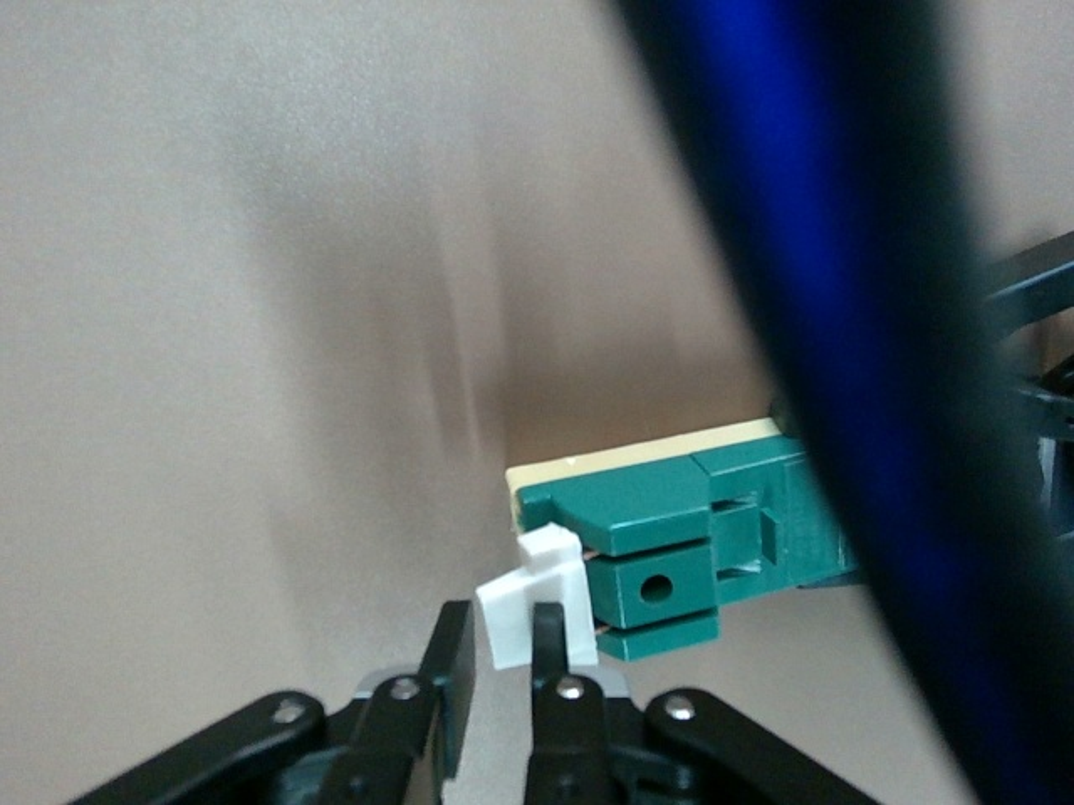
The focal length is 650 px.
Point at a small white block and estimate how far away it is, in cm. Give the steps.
Pixel: (549, 574)
Edge pixels: (482, 608), (588, 591)
Span in the image = √((588 - 482)² + (608 - 591)²) = 107 px
Physical span ≈ 2.6 cm
Depth = focal length × physical span / span in the image = 650 × 2.6 / 107 = 15.8 cm
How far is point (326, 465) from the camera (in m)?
0.189
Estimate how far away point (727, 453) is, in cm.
18.8
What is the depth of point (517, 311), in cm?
18.6
